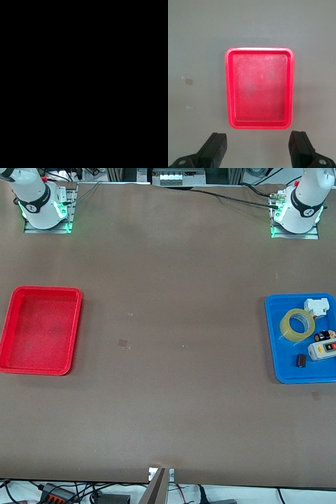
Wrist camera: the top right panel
how wide would u say the red tray at (x=259, y=88) is
Give it in centimeters.
Answer:
26.7
